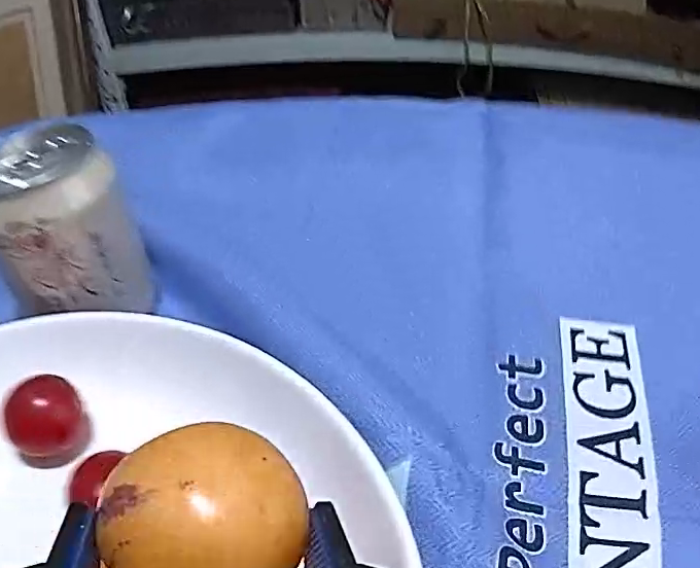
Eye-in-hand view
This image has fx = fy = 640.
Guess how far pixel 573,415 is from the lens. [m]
0.232 m
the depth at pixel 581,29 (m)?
1.024 m
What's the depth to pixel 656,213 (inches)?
12.7 in
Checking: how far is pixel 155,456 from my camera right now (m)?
0.107 m
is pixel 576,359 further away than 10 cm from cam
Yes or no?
Yes
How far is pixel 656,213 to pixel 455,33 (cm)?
85.9 cm
